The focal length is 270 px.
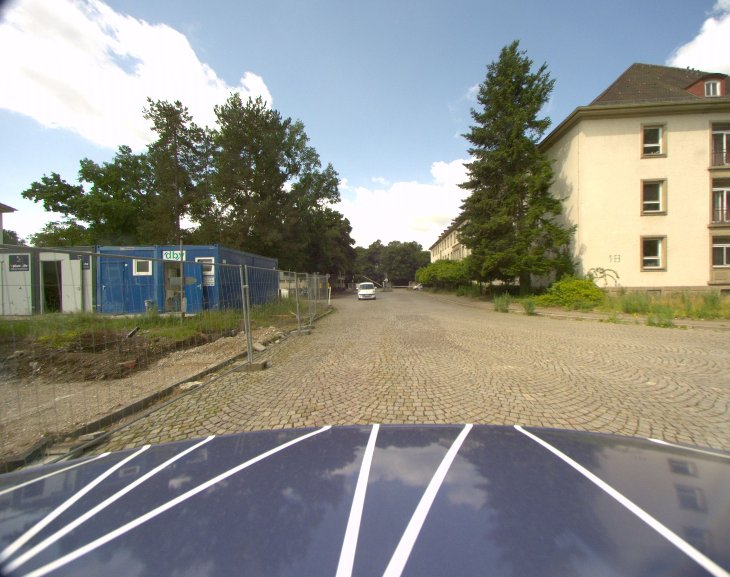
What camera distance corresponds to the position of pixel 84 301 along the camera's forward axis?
11336 millimetres

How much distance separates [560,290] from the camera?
1433 centimetres

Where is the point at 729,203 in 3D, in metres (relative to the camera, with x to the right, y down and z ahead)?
(24.43, -5.67, 17.23)

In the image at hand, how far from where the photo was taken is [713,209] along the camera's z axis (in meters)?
17.4

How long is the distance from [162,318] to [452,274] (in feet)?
104

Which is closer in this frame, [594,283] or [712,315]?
[712,315]

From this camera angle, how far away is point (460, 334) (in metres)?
8.33

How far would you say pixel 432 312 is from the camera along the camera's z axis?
1528 cm

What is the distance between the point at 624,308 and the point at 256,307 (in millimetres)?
16520

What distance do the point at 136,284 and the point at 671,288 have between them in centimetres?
2837

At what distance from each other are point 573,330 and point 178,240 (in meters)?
39.5

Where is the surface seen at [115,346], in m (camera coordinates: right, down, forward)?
(-6.34, 1.48, 7.31)

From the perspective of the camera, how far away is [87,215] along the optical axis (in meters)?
42.9

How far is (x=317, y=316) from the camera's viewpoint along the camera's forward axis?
522 inches

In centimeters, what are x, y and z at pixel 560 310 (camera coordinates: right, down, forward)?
(1019, 113, 1379)

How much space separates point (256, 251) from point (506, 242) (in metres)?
33.1

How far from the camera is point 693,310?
10.2 metres

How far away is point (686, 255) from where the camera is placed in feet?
52.7

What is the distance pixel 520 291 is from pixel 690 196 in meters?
11.1

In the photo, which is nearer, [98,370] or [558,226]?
[98,370]

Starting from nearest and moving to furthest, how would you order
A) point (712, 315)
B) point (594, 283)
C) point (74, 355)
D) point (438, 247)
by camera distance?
point (74, 355) → point (712, 315) → point (594, 283) → point (438, 247)

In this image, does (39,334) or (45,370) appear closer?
(45,370)

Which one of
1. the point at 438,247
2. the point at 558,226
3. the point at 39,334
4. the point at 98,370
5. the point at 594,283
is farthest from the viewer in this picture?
the point at 438,247
